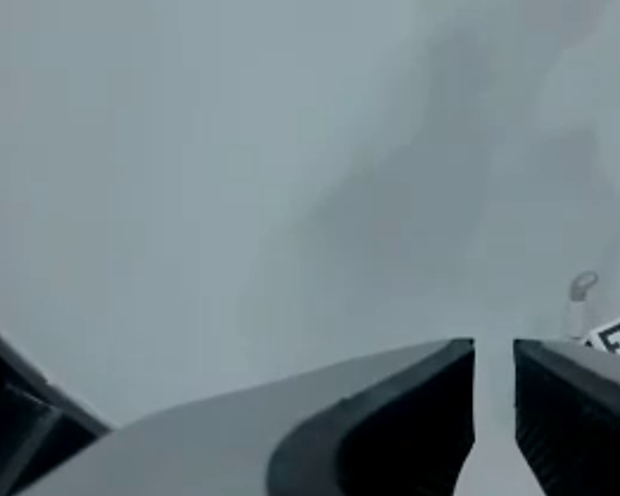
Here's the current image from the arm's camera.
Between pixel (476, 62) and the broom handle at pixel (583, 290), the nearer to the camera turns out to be pixel (476, 62).
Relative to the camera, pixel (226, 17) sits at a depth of 36.1cm.
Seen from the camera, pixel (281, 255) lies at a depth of 47.4cm.
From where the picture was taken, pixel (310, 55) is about 35.6cm away.
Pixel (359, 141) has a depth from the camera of 38.1cm.
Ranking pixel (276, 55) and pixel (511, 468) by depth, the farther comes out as pixel (511, 468).
